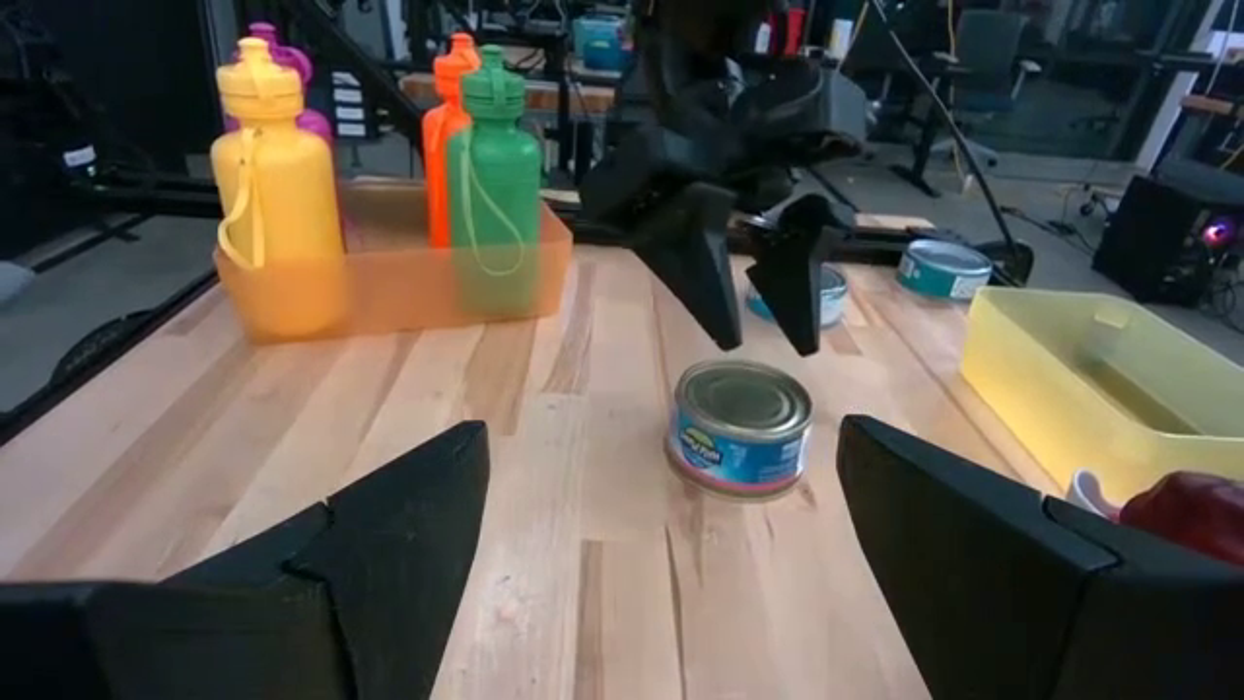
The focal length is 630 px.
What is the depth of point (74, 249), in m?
2.535
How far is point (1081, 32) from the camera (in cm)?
420.1
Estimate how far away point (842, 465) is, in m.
0.107
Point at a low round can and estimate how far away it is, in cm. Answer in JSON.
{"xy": [743, 428], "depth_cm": 34.7}
